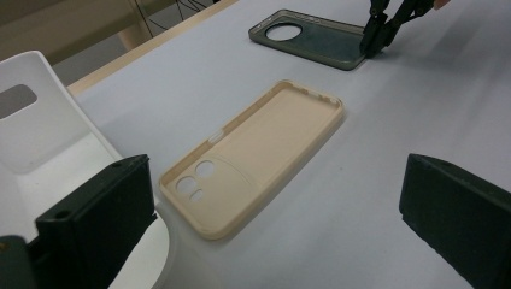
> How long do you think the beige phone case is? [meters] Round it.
0.17 m.
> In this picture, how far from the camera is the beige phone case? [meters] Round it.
0.22 m.
